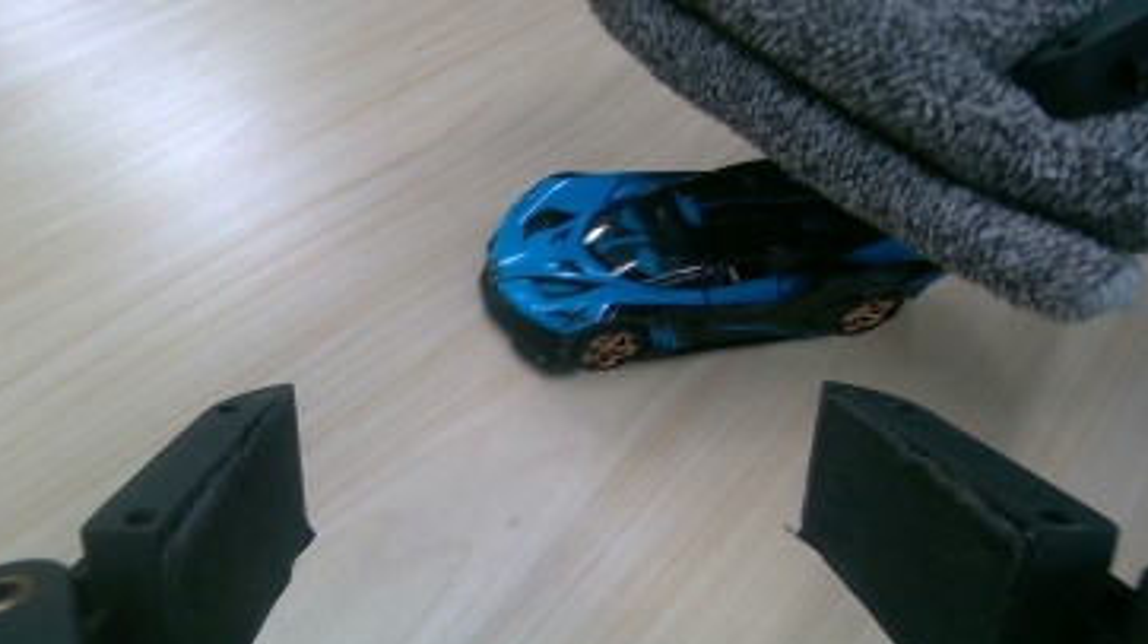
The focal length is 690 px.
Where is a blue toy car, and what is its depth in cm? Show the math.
Position in the image: (677, 264)
Edges: (703, 173), (717, 347)
Apparent size = sqrt((717 - 703)**2 + (347 - 173)**2) = 175 px
Physical size ~ 5.7 cm
Distance from the camera = focal length * physical size / apparent size = 690 * 5.7 / 175 = 22.5 cm
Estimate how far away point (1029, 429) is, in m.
0.217
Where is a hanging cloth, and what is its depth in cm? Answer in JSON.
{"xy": [921, 109], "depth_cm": 13.4}
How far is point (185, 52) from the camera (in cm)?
30.3
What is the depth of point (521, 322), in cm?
21.5
